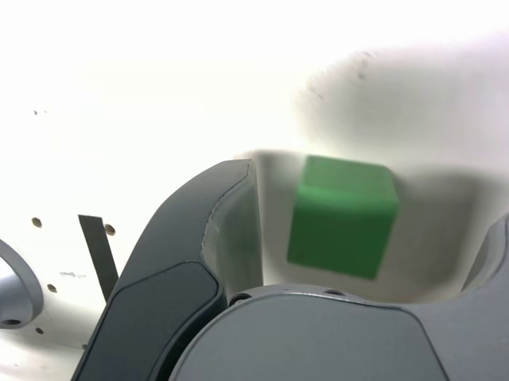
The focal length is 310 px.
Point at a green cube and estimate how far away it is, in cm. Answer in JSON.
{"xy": [345, 209], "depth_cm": 12.4}
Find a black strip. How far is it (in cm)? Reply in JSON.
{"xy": [92, 226], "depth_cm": 21.9}
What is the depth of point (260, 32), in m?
0.14
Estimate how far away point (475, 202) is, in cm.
15.0
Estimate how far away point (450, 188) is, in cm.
15.0
